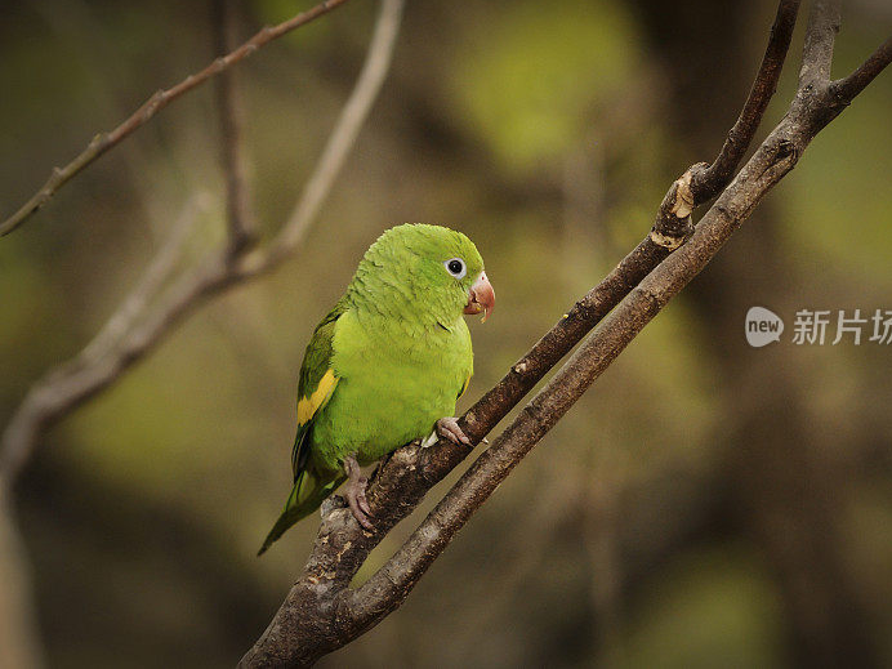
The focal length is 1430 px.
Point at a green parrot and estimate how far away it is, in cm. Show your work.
Location: (384, 364)
Edge pixels: (263, 552), (456, 232)
Apparent size = √((456 - 263)² + (552 - 232)²) = 374 px
Real size ≈ 19.5 cm
Depth = focal length × real size / apparent size = 1430 × 19.5 / 374 = 74.6 cm
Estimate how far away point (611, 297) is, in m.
0.62
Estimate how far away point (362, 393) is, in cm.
75.0
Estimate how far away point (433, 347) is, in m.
0.74
